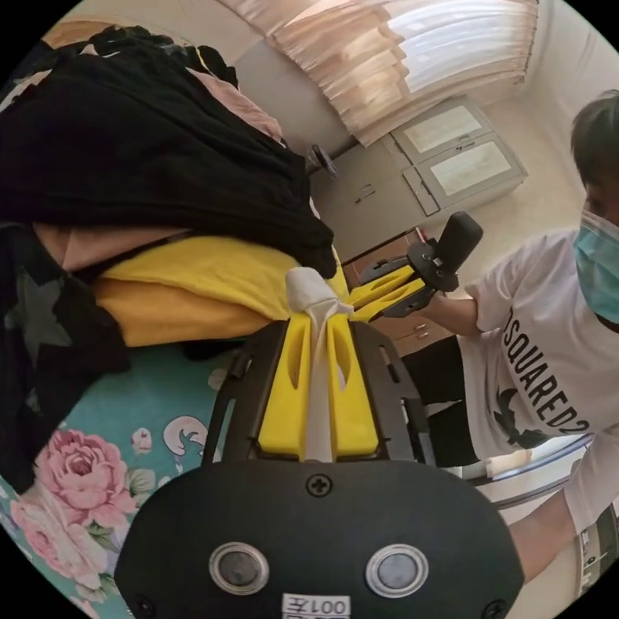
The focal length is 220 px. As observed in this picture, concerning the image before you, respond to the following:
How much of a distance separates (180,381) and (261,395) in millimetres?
206

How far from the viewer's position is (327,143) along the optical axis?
7.144ft

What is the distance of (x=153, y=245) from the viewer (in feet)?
0.582

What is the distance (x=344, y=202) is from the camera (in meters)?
2.493

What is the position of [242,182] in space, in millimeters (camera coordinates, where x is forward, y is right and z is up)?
(261, -91, 169)

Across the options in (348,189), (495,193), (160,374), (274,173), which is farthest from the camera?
(348,189)

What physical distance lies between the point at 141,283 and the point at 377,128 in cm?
278.4

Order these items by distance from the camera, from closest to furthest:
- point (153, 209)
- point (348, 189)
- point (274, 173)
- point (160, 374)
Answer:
point (153, 209) → point (160, 374) → point (274, 173) → point (348, 189)

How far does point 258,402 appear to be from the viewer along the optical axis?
2.86 inches

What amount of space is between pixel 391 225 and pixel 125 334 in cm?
245.8

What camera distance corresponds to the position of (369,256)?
2.383 metres

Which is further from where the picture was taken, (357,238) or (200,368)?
(357,238)

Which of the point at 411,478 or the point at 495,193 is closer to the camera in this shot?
the point at 411,478

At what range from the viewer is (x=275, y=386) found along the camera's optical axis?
0.261 ft

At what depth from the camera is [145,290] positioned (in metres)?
0.178

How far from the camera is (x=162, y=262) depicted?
182 mm

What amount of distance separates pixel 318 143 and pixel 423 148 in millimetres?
1169

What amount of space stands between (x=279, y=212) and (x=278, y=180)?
153 millimetres

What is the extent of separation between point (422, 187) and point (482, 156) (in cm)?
73.5

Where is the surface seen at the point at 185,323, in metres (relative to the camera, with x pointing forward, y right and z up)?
(0.193, -0.119, -0.013)

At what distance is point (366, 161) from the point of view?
2.218 meters

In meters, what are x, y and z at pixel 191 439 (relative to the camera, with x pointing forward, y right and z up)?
(0.202, -0.134, -0.143)

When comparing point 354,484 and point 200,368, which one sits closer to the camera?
point 354,484
